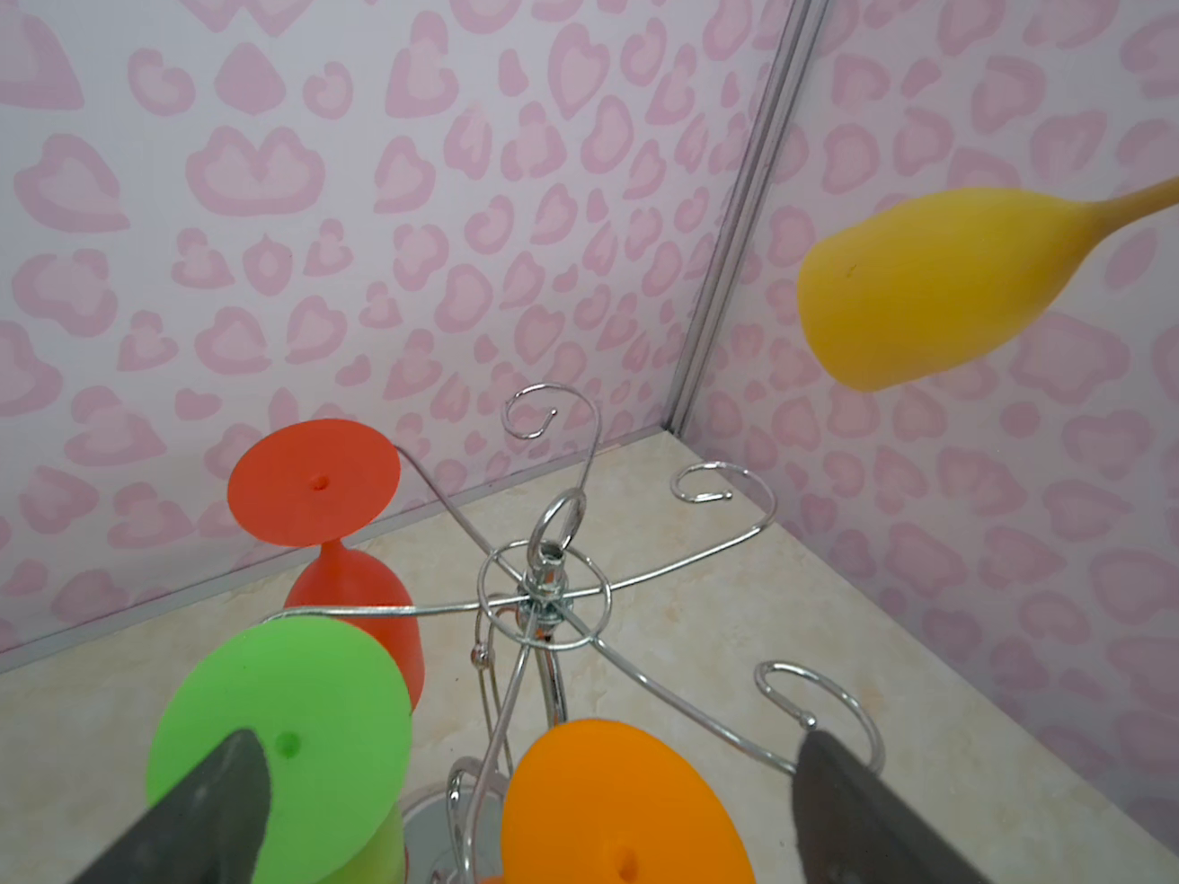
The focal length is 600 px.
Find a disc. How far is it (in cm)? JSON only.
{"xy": [303, 681], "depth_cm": 19.8}
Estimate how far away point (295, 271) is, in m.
0.530
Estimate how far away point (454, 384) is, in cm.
69.7
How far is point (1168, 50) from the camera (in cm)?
49.3
